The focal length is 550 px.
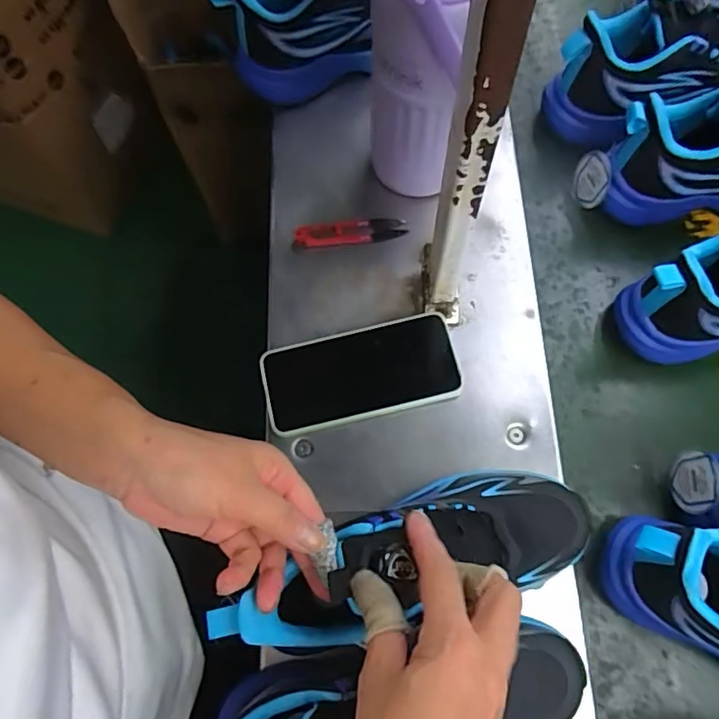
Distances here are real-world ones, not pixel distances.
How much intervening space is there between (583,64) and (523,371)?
0.28 metres

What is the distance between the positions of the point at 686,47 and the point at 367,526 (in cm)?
48.3

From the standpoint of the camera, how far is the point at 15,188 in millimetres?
1373

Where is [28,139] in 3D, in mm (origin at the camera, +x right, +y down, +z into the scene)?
(-652, -430, 1121)

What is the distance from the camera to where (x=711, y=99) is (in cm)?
46.9

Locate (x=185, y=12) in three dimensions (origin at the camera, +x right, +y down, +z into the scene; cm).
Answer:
(-34.5, -68.6, 113.9)

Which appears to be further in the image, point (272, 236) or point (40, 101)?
point (40, 101)

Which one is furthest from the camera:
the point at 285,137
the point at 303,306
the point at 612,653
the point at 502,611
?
the point at 285,137

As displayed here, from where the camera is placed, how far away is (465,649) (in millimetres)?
238

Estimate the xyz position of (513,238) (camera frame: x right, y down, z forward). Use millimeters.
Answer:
(141, -110, 510)

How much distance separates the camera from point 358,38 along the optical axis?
54.0 centimetres

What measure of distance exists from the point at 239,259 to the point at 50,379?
3.406 ft

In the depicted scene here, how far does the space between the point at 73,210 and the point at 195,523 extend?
130.9 centimetres

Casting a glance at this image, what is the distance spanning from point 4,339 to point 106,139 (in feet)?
3.83

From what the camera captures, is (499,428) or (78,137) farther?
(78,137)

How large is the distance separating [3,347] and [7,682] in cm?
16.7

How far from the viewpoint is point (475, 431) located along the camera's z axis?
45.1 centimetres

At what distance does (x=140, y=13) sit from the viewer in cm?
116.5

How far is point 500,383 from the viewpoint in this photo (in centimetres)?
46.0

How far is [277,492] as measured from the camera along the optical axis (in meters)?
0.30

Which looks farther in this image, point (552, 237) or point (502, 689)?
point (552, 237)

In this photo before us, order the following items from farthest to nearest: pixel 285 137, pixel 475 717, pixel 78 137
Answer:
1. pixel 78 137
2. pixel 285 137
3. pixel 475 717

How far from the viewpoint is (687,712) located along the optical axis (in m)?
0.39
